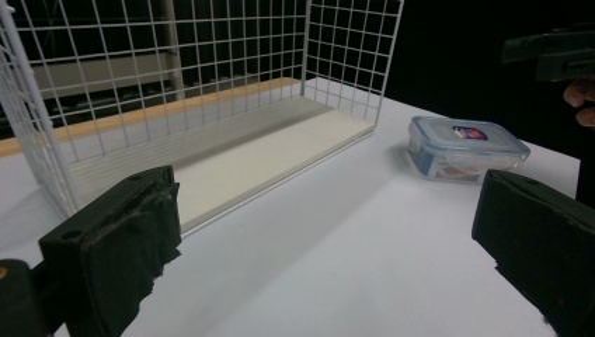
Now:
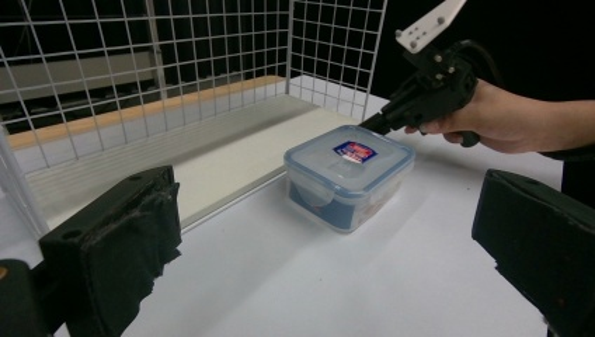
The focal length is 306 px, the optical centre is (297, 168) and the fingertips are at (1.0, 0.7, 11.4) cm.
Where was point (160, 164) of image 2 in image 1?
[171, 163]
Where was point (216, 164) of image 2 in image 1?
[233, 163]
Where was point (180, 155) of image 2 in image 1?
[199, 153]
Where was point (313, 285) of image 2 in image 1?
[325, 280]
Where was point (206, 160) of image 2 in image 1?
[224, 158]
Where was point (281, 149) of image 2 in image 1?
[295, 149]
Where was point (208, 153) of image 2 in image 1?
[225, 152]
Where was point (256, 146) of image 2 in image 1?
[271, 146]
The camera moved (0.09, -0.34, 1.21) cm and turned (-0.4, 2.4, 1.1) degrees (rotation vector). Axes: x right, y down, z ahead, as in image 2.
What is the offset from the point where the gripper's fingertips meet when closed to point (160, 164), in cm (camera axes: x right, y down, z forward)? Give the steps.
Match in image 1: (171, 163)
Lens distortion: small
With the camera's turn undone = (171, 163) rotated by (0.4, -2.4, -1.1) degrees = (156, 163)
Disparity in x = 156 - 160 = -4 px, too small to triangulate
Depth ≈ 32.5 cm
Right of the camera ≈ -14.7 cm
Down from the camera ≈ -0.4 cm
Offset = (right, down, depth) - fingertips = (-14.7, -0.4, 32.5) - (1.0, 0.7, 11.4) = (-15.7, -1.1, 21.1) cm
If I closed now, would that point be between the fingertips? no
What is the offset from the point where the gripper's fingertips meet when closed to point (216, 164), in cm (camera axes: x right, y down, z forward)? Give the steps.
Match in image 1: (233, 163)
Lens distortion: small
With the camera's turn undone = (233, 163) rotated by (0.4, -2.4, -1.1) degrees = (219, 162)
Disparity in x = 219 - 216 = 3 px, too small to triangulate
Depth ≈ 33.1 cm
Right of the camera = (x - centre x) * depth / focal length = (216 - 297) * 33.1 / 306 = -8.8 cm
Down from the camera = (y - centre y) * depth / focal length = (164 - 168) * 33.1 / 306 = -0.4 cm
Offset = (right, down, depth) - fingertips = (-8.8, -0.4, 33.1) - (1.0, 0.7, 11.4) = (-9.8, -1.1, 21.7) cm
If I closed now, would that point be between the fingertips? no
